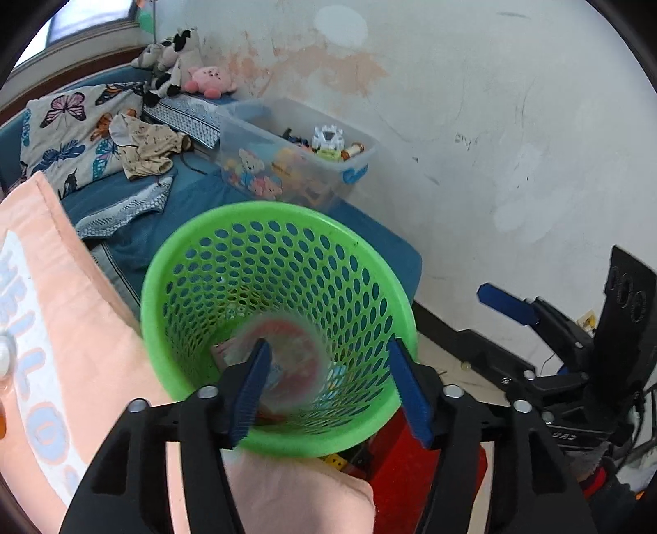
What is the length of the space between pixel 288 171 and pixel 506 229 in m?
0.692

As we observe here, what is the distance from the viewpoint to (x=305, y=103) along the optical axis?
72.7cm

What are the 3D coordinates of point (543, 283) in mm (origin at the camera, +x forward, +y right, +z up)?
(679, 796, -14)

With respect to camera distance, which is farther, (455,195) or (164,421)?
(455,195)

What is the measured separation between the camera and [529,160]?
498mm

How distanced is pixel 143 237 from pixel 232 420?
0.656m

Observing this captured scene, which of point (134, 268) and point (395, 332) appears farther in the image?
point (134, 268)

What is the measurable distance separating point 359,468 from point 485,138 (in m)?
0.855

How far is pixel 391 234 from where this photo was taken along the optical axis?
2.819ft

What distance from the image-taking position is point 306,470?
0.482ft

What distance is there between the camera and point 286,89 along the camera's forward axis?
71.6 cm

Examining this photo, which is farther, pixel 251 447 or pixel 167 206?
pixel 167 206

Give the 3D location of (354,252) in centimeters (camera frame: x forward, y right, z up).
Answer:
(32.0, 3.5, 3.4)

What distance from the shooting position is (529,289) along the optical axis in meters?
0.721

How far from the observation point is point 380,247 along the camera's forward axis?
2.621 ft

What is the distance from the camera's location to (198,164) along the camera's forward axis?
757 millimetres

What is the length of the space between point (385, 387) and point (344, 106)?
2.653 ft
